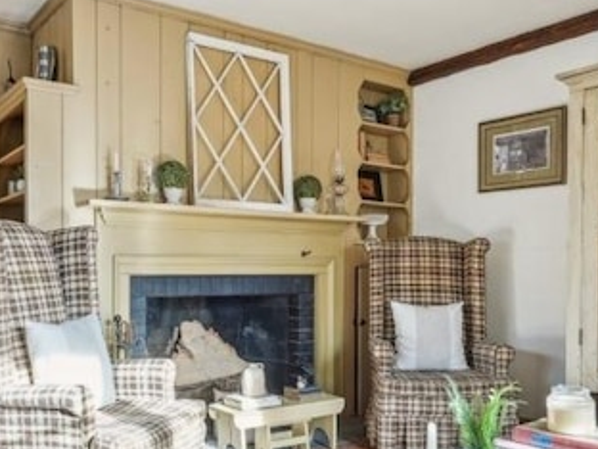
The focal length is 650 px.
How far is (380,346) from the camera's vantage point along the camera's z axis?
144 inches

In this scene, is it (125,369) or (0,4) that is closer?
(125,369)

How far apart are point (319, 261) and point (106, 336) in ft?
4.90

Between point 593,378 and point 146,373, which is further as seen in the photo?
point 593,378

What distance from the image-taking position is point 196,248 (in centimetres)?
359

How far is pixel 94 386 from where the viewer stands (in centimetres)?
248

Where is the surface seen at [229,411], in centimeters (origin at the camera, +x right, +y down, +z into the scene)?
(-34, 92, 313)

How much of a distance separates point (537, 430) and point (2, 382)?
71.9 inches

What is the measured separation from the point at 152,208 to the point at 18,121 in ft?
3.35

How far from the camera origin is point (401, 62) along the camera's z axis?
15.7ft

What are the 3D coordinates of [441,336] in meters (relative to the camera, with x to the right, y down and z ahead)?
(0.80, 0.64, 3.76)

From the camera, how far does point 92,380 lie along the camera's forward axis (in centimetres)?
247

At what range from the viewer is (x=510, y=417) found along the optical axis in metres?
3.43

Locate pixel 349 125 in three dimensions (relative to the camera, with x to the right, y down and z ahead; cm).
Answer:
(33, -65, 457)

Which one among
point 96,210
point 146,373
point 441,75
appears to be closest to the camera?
point 146,373

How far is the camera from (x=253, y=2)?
3.67m

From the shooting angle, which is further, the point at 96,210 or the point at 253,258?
the point at 253,258

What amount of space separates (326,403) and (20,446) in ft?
5.41

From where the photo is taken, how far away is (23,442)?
223 centimetres

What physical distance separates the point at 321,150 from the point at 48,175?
1845mm

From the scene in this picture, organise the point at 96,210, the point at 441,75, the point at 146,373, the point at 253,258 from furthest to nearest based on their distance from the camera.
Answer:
the point at 441,75 > the point at 253,258 > the point at 96,210 > the point at 146,373

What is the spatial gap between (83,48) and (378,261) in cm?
205

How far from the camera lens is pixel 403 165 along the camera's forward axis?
16.2 ft
